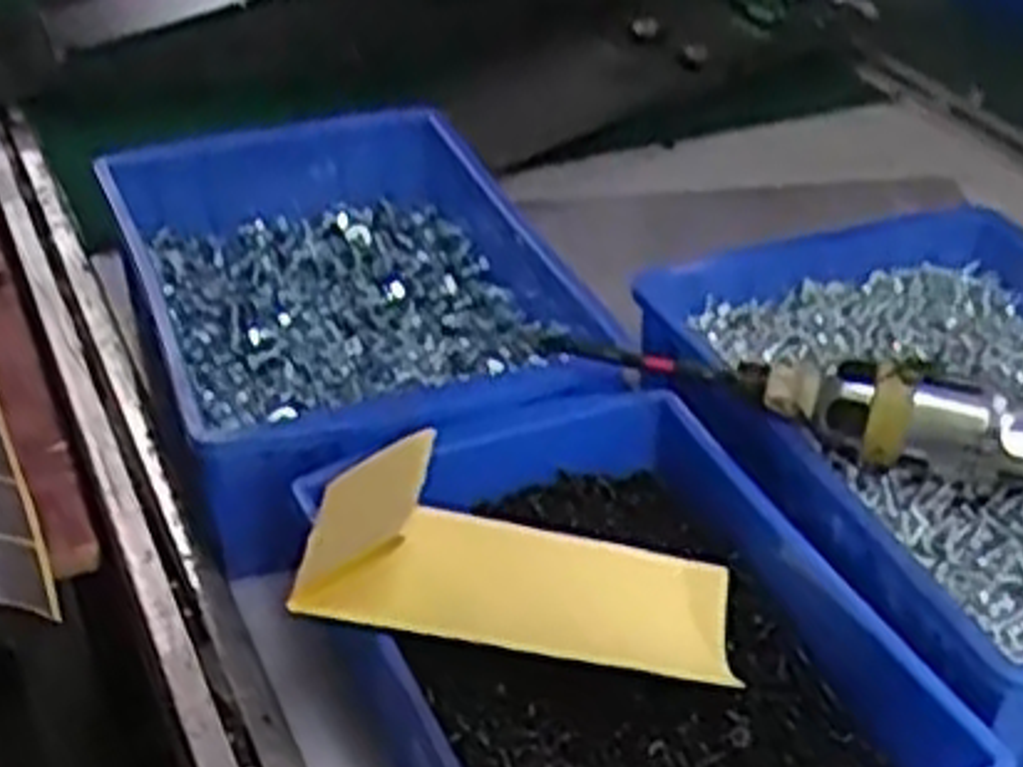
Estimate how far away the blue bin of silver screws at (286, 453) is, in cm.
70.6
